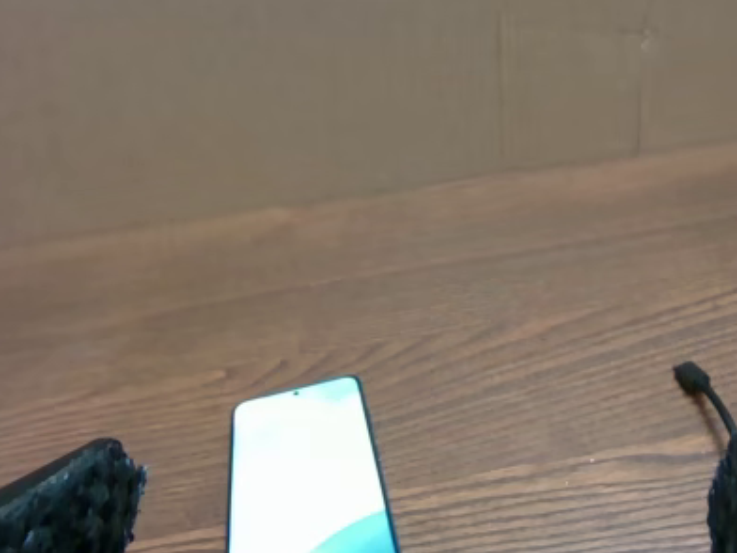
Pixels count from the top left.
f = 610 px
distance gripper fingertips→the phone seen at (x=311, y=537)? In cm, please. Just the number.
20.9

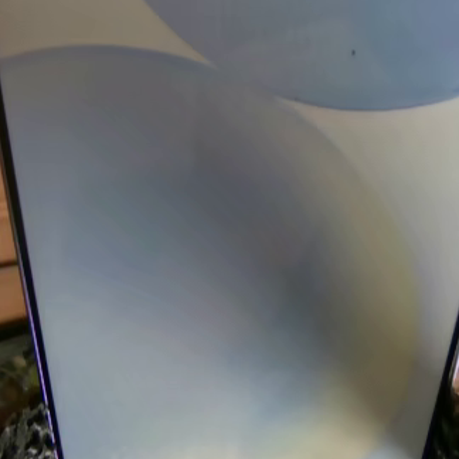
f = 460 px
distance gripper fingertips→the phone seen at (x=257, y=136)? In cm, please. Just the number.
5.8

